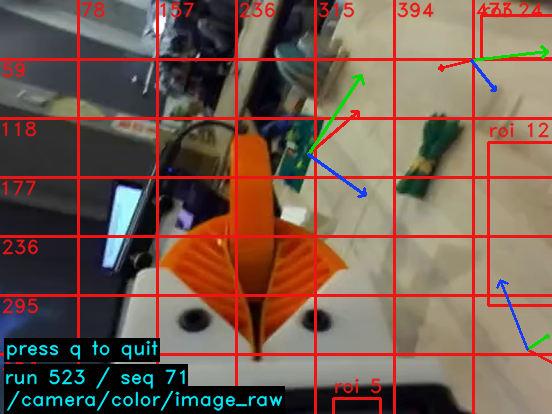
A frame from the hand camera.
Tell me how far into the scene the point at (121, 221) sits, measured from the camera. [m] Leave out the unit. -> 2.11
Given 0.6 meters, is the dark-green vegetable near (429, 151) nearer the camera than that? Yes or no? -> yes
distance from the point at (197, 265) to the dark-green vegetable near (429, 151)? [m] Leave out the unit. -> 0.38
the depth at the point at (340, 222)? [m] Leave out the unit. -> 0.67
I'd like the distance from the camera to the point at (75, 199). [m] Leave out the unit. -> 3.45
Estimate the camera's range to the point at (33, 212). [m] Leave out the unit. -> 3.30
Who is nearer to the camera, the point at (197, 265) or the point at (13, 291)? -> point at (197, 265)
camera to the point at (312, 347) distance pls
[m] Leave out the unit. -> 0.13
